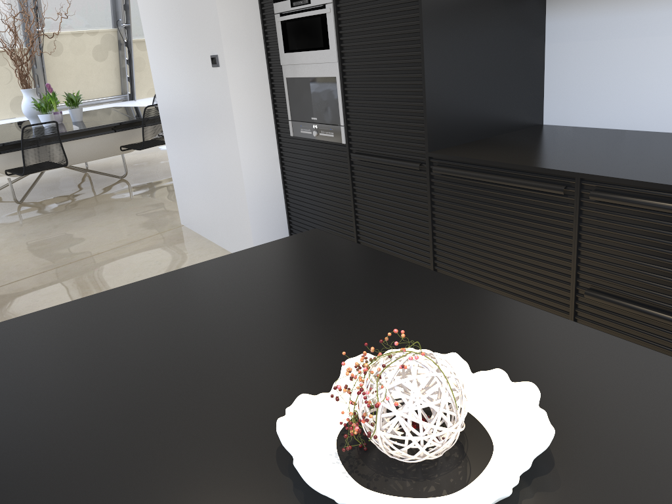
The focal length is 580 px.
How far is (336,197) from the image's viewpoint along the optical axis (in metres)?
3.37

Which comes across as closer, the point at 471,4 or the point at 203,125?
the point at 471,4

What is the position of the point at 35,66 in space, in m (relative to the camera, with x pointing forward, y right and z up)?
(9.01, -4.66, 2.87)

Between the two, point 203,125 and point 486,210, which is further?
point 203,125

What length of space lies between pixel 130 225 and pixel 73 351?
4.33 metres

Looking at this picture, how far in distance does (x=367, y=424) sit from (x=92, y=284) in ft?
11.8

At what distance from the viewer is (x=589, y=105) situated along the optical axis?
2.80m

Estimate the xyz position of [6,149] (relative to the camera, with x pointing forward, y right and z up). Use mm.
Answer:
(5690, -3224, 1004)

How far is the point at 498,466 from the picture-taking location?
0.71 m

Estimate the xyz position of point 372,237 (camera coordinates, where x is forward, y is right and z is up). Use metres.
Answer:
(3.19, 0.20, 0.08)

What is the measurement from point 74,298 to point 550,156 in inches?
116

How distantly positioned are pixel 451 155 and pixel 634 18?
39.0 inches

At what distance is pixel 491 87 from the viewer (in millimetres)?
2761

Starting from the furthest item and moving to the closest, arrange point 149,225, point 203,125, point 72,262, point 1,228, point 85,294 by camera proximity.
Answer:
point 1,228, point 149,225, point 72,262, point 203,125, point 85,294

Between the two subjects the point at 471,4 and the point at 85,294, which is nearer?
the point at 471,4

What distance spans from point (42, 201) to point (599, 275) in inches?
244

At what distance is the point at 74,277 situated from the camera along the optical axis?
13.3 feet

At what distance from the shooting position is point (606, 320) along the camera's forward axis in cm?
210

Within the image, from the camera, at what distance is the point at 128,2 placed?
946 centimetres

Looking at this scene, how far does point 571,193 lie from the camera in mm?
2090

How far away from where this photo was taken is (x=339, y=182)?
3312mm

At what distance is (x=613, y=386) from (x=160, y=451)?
66cm

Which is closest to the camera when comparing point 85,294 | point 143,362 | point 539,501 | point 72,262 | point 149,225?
point 539,501
